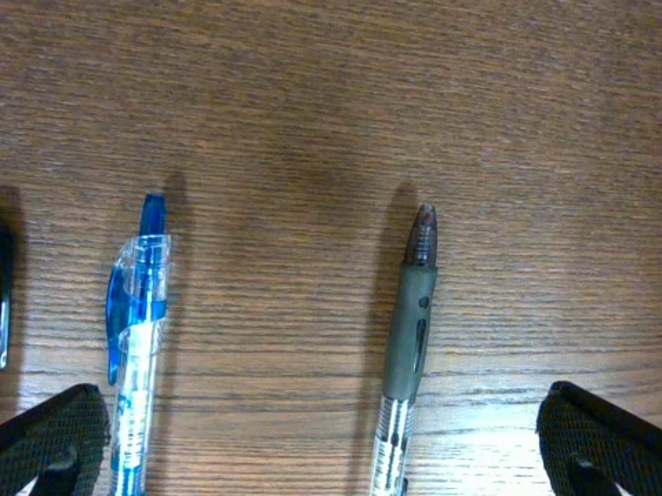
Q1. Would you say the grey pen @ (410, 321) is less than 2 inches from the gripper's fingertips?
A1. yes

Q2. Left/right offset of the blue pen @ (141, 270) with respect to the end effector? (in inches) Leave out the unit. Positive means left.
A2. 2

Q3. Please report the distance between the lens and the blue pen @ (141, 270). (in inches) Leave out the unit.
A3. 5

